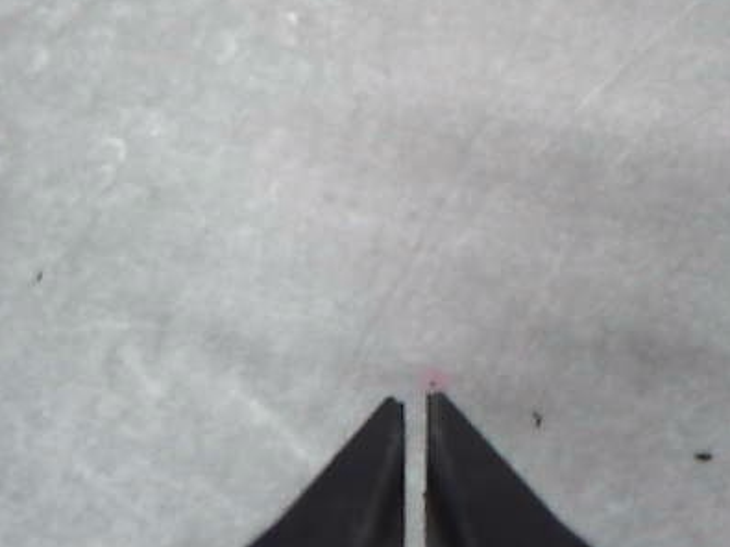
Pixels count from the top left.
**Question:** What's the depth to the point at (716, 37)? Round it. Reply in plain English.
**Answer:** Along the camera's viewing axis, the point at (716, 37) is 0.31 metres out.

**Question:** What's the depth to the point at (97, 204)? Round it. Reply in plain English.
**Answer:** Along the camera's viewing axis, the point at (97, 204) is 0.34 metres out.

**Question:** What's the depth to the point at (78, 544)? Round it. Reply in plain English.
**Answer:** Along the camera's viewing axis, the point at (78, 544) is 0.29 metres out.

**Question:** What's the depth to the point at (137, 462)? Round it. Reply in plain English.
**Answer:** Along the camera's viewing axis, the point at (137, 462) is 0.30 metres out.

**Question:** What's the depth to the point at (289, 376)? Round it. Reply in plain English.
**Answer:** Along the camera's viewing axis, the point at (289, 376) is 0.30 metres out.

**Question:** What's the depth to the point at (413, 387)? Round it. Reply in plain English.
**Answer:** Along the camera's viewing axis, the point at (413, 387) is 0.29 metres out.

